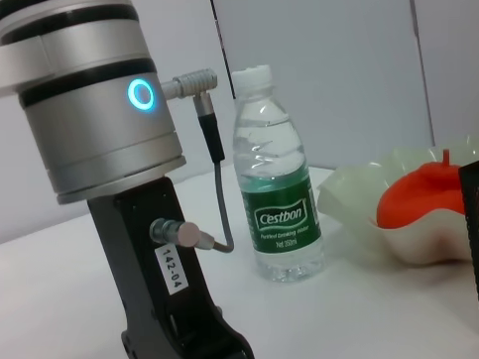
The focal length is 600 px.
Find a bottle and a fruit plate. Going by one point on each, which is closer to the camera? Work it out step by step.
Bottle: at (270, 159), depth ≈ 47.8 cm
Fruit plate: at (351, 193), depth ≈ 57.3 cm
Depths: 47.8 < 57.3
Closer to the camera: bottle
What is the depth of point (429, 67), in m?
0.633
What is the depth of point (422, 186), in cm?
49.0
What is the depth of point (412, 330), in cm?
39.5
